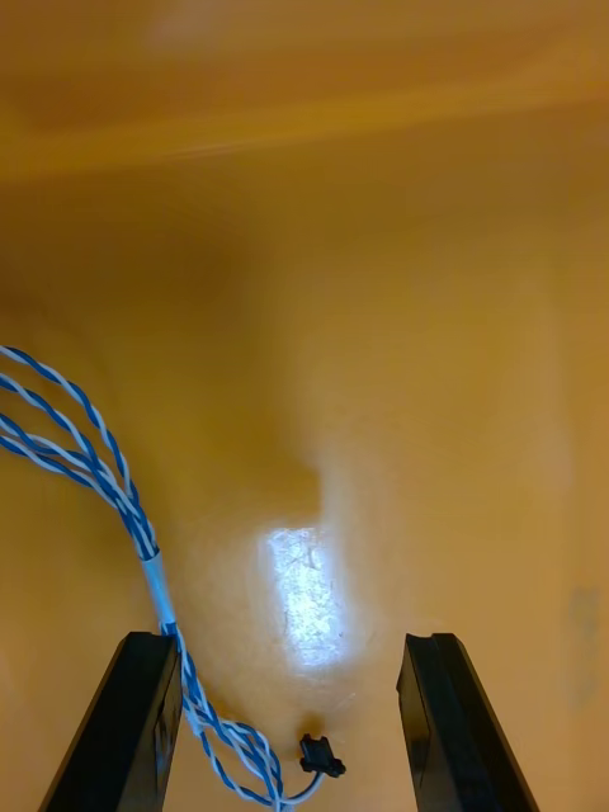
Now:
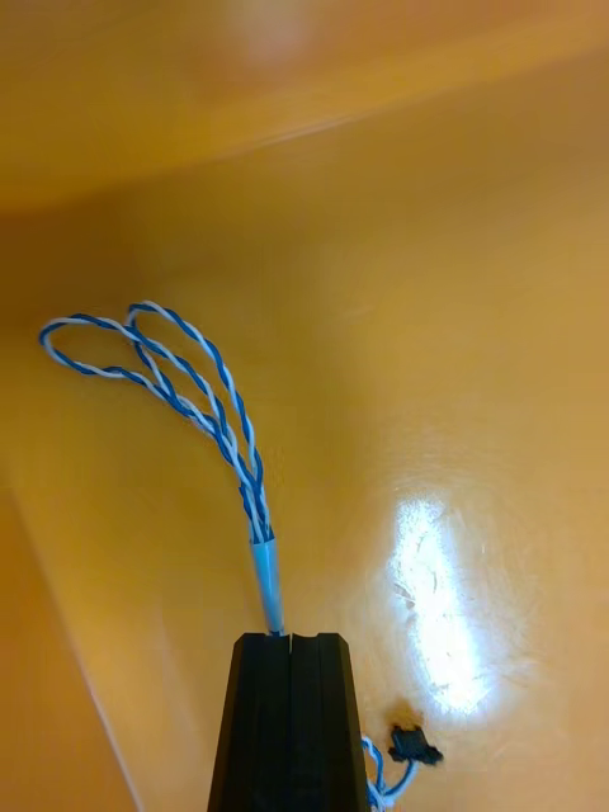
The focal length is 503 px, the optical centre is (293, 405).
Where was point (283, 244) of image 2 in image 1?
[120, 282]
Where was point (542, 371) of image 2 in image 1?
[384, 425]
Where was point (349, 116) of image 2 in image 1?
[200, 147]
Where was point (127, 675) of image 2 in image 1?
out of view
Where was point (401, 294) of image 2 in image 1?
[249, 345]
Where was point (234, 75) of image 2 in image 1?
[63, 79]
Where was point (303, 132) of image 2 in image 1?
[147, 159]
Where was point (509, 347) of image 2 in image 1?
[354, 401]
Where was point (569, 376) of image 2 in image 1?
[408, 430]
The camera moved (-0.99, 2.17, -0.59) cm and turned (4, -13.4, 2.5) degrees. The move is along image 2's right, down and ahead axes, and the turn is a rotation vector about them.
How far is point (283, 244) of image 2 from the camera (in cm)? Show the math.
Match in image 1: (120, 282)
Lens distortion: small
Without the rotation = (120, 282) rotated by (-4, 13.4, -2.5) degrees = (241, 329)
Shift in y = 329 - 244 = 85 px
Pixels from centre = 329 - 405 = -76 px
Depth = (focal length · move down - pixels from centre · move ahead) / shift = (503 · 2.17 - (-76) · (-0.59)) / 85 = (1091.51 - 44.84) / 85 = 1046.67 / 85 = 12.3 cm
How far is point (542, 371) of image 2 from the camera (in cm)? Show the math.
Match in image 1: (384, 425)
Lens distortion: small
Without the rotation = (384, 425) rotated by (-4, 13.4, -2.5) degrees = (516, 456)
Shift in y = 456 - 371 = 85 px
Pixels from centre = 456 - 405 = 51 px
Depth = (focal length · move down - pixels from centre · move ahead) / shift = (503 · 2.17 - 51 · (-0.59)) / 85 = (1091.51 - (-30.09)) / 85 = 1121.6 / 85 = 13.2 cm
